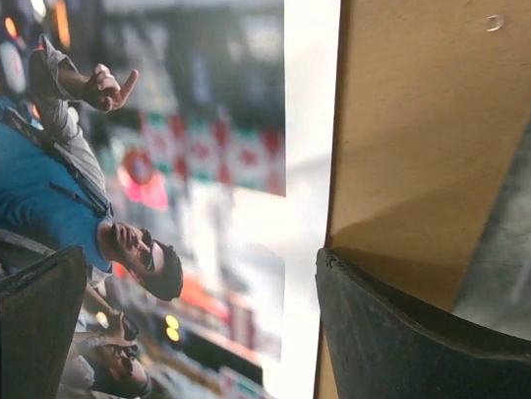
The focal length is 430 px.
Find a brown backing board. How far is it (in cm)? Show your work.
Position in the image: (438, 99)
Opposite edges: (342, 65), (519, 139)
Apparent span = sqrt((519 - 342)^2 + (139 - 65)^2) = 192 px
Actual span: about 5.0 cm
Distance = focal length * actual span / apparent span = 430 * 5.0 / 192 = 11.2 cm
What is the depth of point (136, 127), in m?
0.184
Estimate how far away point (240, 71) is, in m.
0.144
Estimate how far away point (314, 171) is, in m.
0.144
